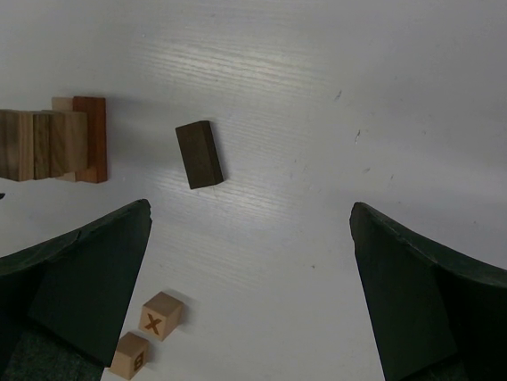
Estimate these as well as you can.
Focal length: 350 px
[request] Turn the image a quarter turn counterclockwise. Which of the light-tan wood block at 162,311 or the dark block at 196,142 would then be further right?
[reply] the light-tan wood block
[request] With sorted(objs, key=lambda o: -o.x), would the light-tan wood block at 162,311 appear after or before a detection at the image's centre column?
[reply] after
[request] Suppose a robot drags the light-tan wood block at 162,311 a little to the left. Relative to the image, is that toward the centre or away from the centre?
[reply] away from the centre
